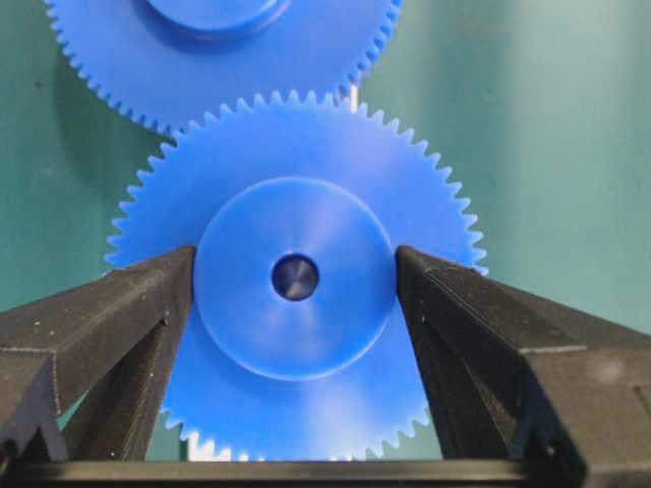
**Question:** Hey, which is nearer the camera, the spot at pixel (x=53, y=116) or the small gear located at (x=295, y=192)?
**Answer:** small gear located at (x=295, y=192)

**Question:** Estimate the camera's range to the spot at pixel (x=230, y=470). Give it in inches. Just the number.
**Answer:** 2.9

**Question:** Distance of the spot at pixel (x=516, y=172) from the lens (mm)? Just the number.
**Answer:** 230

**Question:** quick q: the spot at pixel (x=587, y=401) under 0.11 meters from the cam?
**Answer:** yep

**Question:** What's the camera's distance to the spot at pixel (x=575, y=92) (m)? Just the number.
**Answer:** 0.226

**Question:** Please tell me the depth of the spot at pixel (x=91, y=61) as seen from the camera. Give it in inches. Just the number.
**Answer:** 6.7

